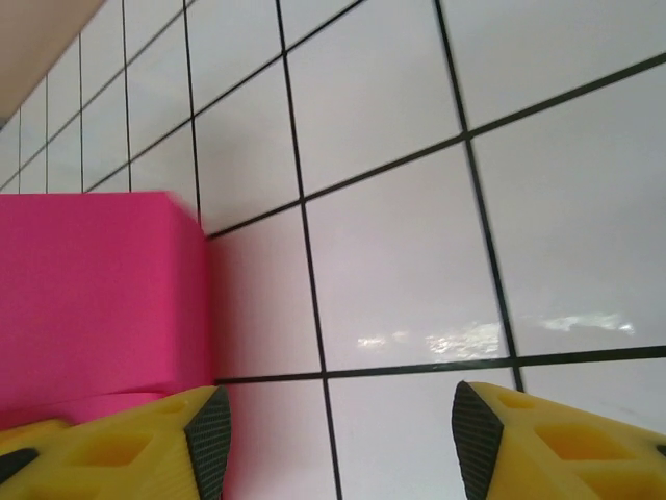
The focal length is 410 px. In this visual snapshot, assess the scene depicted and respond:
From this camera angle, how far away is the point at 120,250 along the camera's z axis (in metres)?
0.207

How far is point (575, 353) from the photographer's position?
0.154m

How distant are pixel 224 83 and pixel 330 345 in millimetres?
204

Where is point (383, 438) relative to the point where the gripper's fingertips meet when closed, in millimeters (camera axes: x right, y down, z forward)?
(23, 55, 106)

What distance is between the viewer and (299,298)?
0.783ft

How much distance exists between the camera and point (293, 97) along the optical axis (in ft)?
0.833

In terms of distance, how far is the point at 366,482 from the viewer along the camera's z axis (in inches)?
7.99

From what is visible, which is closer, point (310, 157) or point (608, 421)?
point (608, 421)

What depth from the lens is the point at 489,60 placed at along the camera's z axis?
18.2 centimetres

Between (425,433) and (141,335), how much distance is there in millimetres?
143

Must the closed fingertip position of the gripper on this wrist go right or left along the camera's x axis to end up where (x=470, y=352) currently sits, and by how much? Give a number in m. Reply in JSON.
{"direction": "right", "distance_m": 0.058}

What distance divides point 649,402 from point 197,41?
35.9 centimetres

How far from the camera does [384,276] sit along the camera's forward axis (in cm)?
20.6

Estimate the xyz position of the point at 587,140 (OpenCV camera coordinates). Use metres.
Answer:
(0.098, -0.044, 0.157)

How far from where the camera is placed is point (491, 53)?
18.1 cm

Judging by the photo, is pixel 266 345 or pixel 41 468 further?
pixel 266 345

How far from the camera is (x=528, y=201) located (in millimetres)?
168

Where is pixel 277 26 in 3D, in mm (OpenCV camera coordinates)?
(-36, -149, 268)

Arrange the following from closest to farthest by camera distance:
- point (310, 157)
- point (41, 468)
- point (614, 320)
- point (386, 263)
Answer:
point (41, 468)
point (614, 320)
point (386, 263)
point (310, 157)

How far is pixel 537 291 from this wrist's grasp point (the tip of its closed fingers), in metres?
0.108

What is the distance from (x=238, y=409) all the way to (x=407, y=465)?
11.9cm

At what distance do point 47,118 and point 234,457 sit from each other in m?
0.500

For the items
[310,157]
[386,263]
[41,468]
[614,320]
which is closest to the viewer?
[41,468]

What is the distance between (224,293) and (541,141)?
0.209m

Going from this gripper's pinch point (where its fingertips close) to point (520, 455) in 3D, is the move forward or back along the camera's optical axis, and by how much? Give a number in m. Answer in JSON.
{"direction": "back", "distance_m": 0.032}

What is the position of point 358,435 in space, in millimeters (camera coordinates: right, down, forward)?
(13, 92, 208)

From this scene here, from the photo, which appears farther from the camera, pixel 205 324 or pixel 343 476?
pixel 205 324
